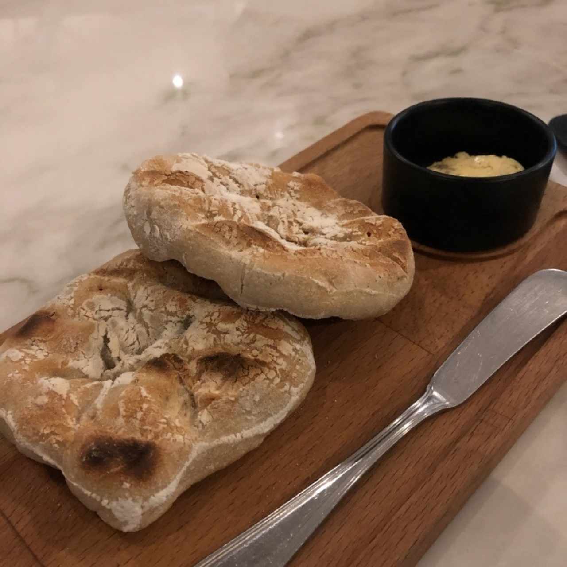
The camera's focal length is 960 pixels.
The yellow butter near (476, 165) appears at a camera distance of 16 inches.
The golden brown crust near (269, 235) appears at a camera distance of 13 inches.
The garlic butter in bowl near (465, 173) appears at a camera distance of 16 inches.
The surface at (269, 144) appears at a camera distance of 19 inches.
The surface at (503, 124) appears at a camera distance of 16 inches.
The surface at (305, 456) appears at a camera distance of 13 inches.
